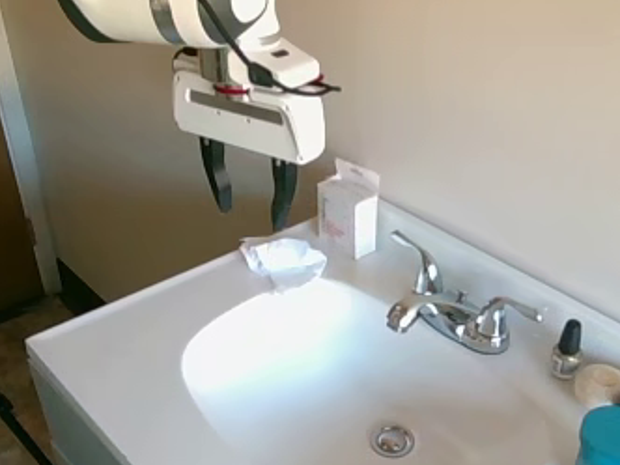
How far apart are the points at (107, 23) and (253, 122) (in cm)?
18.0
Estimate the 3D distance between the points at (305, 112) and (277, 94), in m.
0.036
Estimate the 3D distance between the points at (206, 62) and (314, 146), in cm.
14.0
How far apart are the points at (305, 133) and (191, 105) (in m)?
0.165
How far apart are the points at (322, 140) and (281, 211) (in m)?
0.104
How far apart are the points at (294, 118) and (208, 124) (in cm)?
13.9
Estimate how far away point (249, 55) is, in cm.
74.0
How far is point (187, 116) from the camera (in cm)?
84.7
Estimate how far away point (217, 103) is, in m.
0.812
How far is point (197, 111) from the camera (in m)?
0.834
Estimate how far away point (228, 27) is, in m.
0.650
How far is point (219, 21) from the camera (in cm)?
64.0
